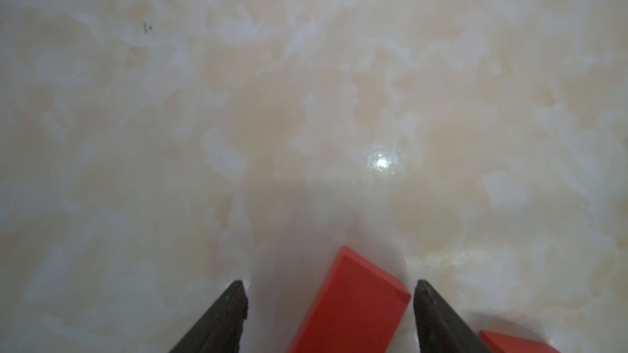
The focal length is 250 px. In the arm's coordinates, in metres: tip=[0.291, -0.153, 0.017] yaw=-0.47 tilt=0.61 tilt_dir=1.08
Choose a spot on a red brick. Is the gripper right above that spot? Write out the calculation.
Red brick: at (348, 321)
Going straight down, the gripper lands at: (331, 295)
Offset right in the picture: about 0.006 m
Offset up in the picture: about -0.006 m
Picture right, in the arm's axes = (cos(yaw), sin(yaw)) = (cos(-0.47), sin(-0.47)) = (0.892, -0.453)
Picture up, in the arm's axes = (-sin(yaw), cos(yaw)) = (0.453, 0.892)
Move = offset right * picture right + offset up * picture up = 0.006 * (0.892, -0.453) + (-0.006) * (0.453, 0.892) = (0.003, -0.008) m
New position = tip + move = (0.291, -0.153) + (0.003, -0.008) = (0.294, -0.161) m
Length of the move = sqrt(0.003^2 + (-0.008)^2) = 0.009 m
Lined up (within 0.02 m)? 0.009 < 0.02, so yes
